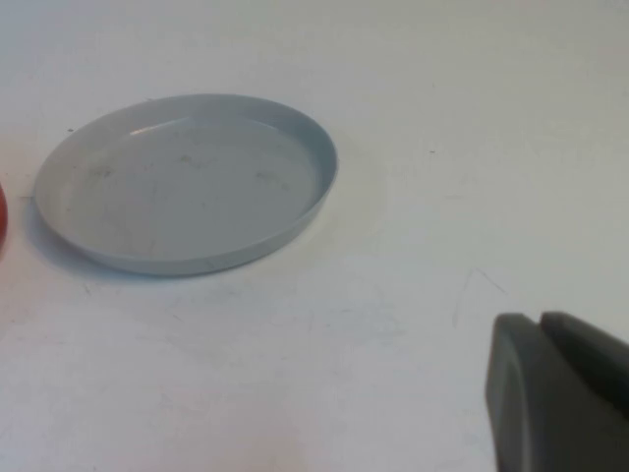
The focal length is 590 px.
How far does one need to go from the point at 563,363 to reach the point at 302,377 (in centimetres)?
20.0

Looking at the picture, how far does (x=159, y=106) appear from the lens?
455mm

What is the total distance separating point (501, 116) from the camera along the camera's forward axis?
46.3 cm

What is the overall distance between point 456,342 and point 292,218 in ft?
0.418

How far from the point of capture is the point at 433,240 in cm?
35.6

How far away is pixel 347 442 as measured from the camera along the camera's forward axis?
0.260 meters

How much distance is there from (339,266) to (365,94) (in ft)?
0.678

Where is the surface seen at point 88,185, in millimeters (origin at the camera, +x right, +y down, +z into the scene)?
(-147, -42, 396)

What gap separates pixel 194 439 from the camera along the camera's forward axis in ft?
0.857

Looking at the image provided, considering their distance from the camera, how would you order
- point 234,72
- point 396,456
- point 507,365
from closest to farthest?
point 507,365 → point 396,456 → point 234,72

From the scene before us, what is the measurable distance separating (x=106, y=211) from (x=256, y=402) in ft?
0.564

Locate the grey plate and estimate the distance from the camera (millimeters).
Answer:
[188, 182], 399 millimeters

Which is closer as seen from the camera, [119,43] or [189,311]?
[189,311]

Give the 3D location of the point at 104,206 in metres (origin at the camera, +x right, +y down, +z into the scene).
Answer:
(-0.132, -0.027, 0.380)

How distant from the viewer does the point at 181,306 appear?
0.319 m

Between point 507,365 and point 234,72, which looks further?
point 234,72

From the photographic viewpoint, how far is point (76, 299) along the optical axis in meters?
0.323

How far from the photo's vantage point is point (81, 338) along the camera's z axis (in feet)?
0.995
